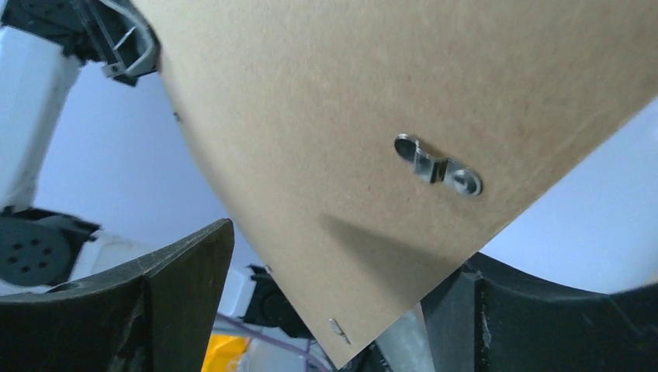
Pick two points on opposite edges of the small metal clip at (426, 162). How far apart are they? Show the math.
True size ≈ 2.6 cm
Edge pixels: (394, 145), (481, 192)
Size in pixels = √((481 - 394)² + (192 - 145)²) = 99 px
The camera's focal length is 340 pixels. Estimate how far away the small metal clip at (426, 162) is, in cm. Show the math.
Depth = focal length × true size / size in pixels = 340 × 2.6 / 99 = 8.9 cm
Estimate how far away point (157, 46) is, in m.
0.268
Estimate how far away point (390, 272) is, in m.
0.127
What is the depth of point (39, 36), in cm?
32.7
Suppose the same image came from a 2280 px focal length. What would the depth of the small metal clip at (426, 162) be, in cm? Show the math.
Depth = focal length × true size / size in pixels = 2280 × 2.6 / 99 = 59.9 cm
